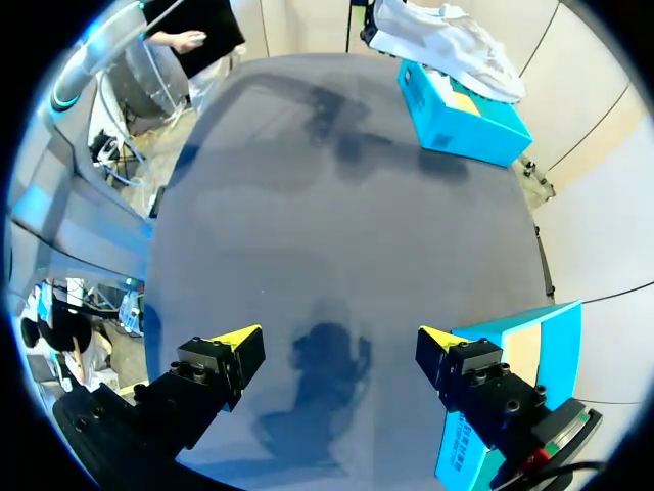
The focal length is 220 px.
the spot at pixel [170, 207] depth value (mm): 384
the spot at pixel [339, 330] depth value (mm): 336
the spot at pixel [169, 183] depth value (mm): 402
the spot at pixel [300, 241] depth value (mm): 374
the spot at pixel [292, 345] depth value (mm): 326
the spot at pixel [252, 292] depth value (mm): 346
